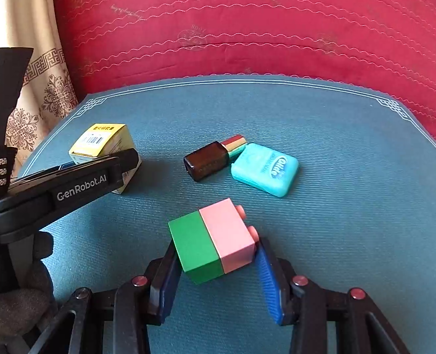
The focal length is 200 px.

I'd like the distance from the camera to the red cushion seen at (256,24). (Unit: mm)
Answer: approx. 348 millimeters
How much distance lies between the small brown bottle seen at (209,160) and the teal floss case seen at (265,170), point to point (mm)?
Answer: approx. 47 millimeters
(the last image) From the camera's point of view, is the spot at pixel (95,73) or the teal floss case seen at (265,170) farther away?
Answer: the spot at pixel (95,73)
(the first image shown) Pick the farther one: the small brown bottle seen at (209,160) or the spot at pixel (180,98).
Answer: the spot at pixel (180,98)
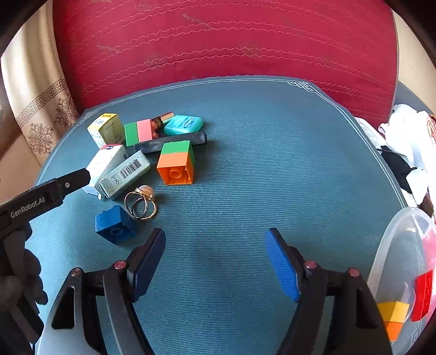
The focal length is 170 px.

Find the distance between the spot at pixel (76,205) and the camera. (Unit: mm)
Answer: approx. 181 millimeters
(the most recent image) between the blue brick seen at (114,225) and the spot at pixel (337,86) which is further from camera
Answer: the spot at pixel (337,86)
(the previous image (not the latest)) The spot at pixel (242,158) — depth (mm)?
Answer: approx. 169 millimeters
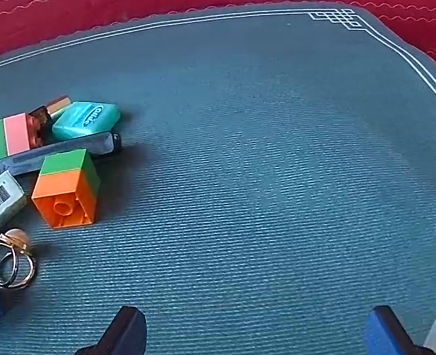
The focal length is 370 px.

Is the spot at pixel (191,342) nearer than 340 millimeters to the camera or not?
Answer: yes
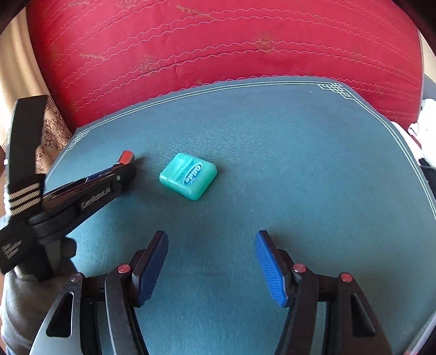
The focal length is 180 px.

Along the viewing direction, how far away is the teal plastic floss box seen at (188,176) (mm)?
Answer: approx. 159 millimeters
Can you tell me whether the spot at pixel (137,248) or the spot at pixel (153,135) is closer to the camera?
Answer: the spot at pixel (137,248)
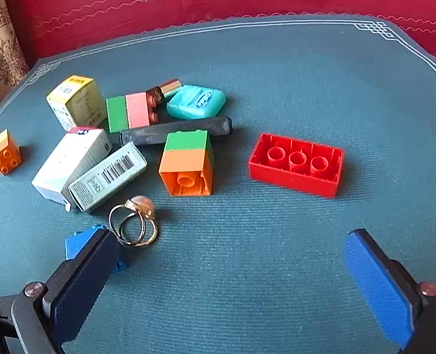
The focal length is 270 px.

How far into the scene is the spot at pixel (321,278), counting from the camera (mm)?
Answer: approx. 149 millimeters
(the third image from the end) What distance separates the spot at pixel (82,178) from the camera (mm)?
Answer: approx. 214 millimeters
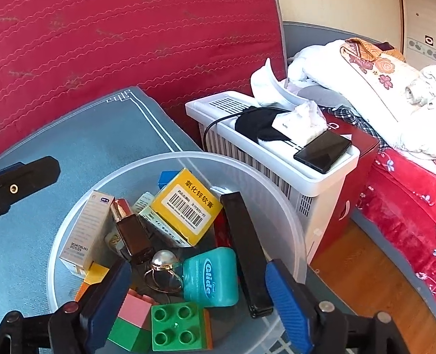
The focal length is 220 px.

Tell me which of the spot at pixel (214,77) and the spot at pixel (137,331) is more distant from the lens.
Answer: the spot at pixel (214,77)
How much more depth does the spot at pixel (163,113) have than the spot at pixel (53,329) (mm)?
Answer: approx. 379 millimeters
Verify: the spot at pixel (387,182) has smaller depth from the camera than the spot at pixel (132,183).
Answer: no
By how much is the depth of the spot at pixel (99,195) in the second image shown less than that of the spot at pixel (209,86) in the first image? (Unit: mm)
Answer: 159 millimeters
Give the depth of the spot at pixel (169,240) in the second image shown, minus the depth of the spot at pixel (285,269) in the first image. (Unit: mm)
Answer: 65 millimeters
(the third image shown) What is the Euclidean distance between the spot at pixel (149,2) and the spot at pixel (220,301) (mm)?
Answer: approx. 520 millimeters
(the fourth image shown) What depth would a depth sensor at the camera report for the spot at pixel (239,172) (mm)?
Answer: approx. 175 millimeters
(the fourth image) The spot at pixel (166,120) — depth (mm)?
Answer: approx. 282 millimeters
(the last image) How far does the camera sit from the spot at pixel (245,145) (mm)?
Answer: approx. 521 millimeters
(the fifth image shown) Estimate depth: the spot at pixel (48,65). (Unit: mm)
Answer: approx. 469 millimeters
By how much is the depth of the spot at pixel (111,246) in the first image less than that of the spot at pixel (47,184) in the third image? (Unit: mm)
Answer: 69 millimeters
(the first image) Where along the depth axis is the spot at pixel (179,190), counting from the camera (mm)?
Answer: approx. 175 millimeters
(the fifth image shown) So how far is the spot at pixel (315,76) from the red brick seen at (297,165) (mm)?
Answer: approx. 160 millimeters
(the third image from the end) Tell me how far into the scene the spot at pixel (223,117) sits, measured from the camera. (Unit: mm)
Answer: approx. 250 millimeters
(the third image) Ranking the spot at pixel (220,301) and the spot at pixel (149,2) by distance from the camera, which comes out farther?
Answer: the spot at pixel (149,2)
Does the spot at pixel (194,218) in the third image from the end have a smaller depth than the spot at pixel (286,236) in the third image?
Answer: yes
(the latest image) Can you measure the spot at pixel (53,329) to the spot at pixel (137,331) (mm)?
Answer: approx. 84 millimeters
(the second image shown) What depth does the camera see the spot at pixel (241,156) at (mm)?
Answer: approx. 200 millimeters
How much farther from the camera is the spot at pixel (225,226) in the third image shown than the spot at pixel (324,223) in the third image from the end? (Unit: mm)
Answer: 87 millimeters
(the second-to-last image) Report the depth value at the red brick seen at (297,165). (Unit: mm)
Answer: approx. 179 millimeters
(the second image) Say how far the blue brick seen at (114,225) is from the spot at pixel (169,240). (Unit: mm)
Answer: approx. 53 millimeters
